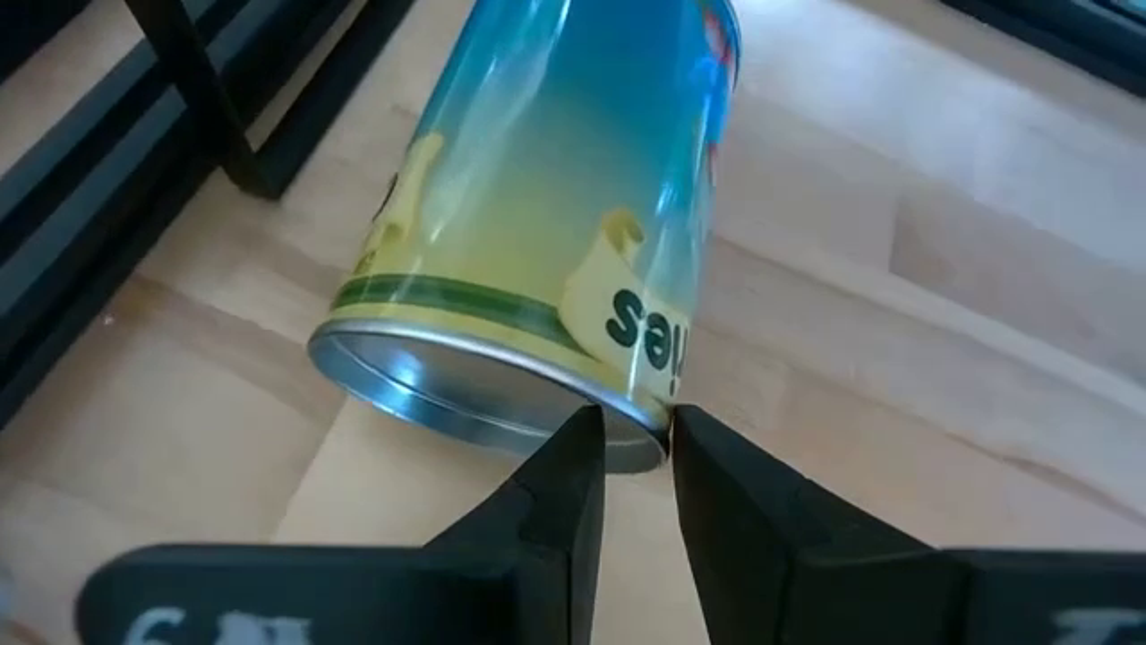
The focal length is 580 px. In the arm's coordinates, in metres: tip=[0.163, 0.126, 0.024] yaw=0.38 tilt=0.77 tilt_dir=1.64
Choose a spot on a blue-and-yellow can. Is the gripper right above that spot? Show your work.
Blue-and-yellow can: at (555, 197)
Going straight down, the gripper lands at: (631, 429)
Gap right in the image ~ -0.020 m
Gap up in the image ~ 0.035 m
Image right, in the arm's axes = (cos(yaw), sin(yaw)) = (cos(0.38), sin(0.38)) = (0.929, 0.371)
Image up, in the arm's axes = (-sin(yaw), cos(yaw)) = (-0.371, 0.929)
Move = gap right * image right + gap up * image up = -0.020 * (0.929, 0.371) + 0.035 * (-0.371, 0.929) = (-0.032, 0.025) m
New position = tip + move = (0.163, 0.126) + (-0.032, 0.025) = (0.131, 0.151) m
Length of the move = sqrt((-0.032)**2 + 0.025**2) = 0.041 m
Lined up (within 0.02 m)? 0.041 >= 0.02, so no
